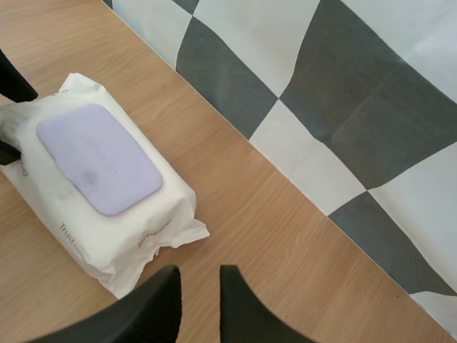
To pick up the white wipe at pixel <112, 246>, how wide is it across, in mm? It's about 121 mm across.
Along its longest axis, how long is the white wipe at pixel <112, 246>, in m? Maybe 0.186 m.
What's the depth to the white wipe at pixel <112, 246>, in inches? Close to 10.1 in.
